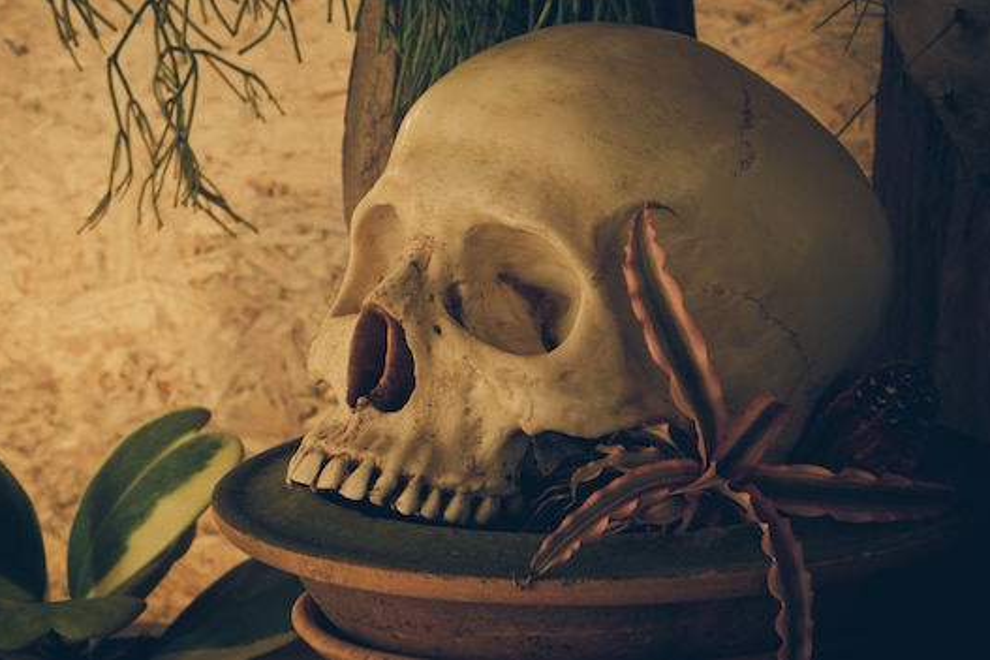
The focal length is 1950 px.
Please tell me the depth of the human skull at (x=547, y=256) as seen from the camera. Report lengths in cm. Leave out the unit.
62.7
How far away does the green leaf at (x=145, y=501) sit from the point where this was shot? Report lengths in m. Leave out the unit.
0.733
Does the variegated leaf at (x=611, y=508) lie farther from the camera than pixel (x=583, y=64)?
No
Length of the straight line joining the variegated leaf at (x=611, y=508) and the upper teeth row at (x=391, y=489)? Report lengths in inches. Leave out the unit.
3.3
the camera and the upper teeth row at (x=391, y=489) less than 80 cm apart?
Yes
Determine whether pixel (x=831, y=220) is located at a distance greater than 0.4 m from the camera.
Yes
